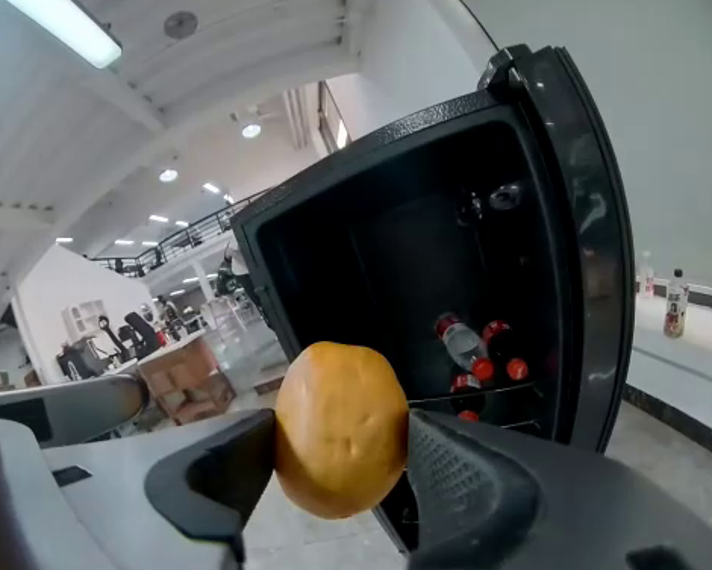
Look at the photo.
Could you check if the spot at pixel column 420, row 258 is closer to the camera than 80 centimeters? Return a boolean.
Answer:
True
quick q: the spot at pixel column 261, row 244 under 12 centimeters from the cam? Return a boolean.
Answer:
False
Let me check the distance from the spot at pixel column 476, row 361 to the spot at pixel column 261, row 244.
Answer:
36.9 centimeters.
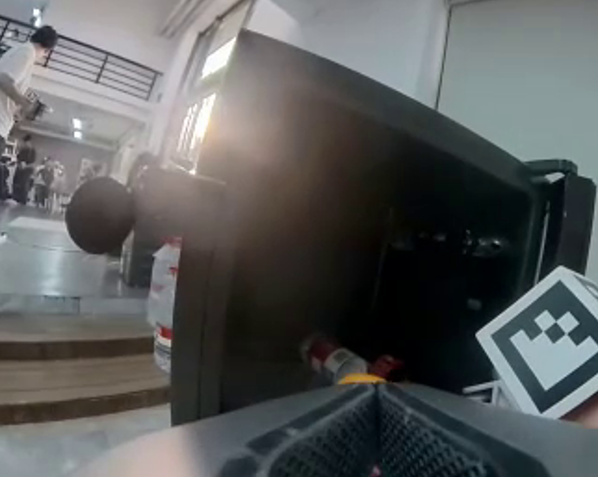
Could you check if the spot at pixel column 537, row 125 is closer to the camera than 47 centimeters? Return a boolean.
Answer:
False
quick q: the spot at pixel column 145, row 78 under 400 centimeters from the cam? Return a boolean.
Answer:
False
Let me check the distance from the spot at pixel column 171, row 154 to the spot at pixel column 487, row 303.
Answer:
583.4 centimeters.
